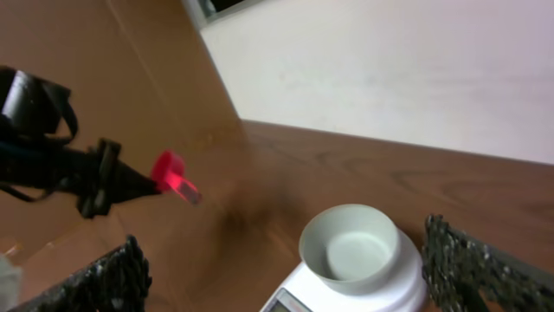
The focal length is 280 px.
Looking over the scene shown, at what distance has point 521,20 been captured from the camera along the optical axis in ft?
1.206

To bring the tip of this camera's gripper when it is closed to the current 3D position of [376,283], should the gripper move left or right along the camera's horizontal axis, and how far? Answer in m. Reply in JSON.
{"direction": "right", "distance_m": 0.112}

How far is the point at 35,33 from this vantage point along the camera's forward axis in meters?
0.734

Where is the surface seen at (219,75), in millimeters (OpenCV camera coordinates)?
(-209, -300, 1070)

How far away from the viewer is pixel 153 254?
0.593 metres

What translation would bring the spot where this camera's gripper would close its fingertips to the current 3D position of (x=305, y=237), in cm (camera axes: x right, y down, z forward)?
(4.2, 7.6, 27.9)

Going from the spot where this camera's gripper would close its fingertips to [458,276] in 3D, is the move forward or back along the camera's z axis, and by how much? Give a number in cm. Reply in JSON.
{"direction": "back", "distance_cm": 2.3}

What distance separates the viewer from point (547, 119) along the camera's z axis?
402mm

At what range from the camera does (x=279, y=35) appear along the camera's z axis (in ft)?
2.374

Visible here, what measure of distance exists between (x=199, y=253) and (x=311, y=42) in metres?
0.521

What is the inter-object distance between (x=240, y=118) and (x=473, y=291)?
1.086m

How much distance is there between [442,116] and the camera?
514 millimetres

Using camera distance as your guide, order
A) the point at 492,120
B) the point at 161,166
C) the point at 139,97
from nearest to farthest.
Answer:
the point at 161,166 → the point at 492,120 → the point at 139,97

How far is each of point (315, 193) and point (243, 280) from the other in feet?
0.716

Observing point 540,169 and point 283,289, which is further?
point 540,169

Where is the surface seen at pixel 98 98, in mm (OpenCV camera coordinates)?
(-535, -171, 847)

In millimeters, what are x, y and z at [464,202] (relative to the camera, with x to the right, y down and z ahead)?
(292, 73, 427)

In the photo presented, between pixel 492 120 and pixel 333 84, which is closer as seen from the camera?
pixel 492 120

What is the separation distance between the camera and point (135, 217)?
29.49 inches

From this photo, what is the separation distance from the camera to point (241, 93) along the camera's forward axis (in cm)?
103.3

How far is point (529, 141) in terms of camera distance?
434 millimetres

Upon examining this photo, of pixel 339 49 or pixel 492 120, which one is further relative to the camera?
pixel 339 49

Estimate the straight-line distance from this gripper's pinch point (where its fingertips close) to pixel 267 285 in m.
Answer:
0.375

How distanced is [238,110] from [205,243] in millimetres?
657

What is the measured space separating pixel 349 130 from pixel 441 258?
0.661m

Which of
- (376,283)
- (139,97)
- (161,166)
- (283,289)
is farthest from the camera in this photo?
(139,97)

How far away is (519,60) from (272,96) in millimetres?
616
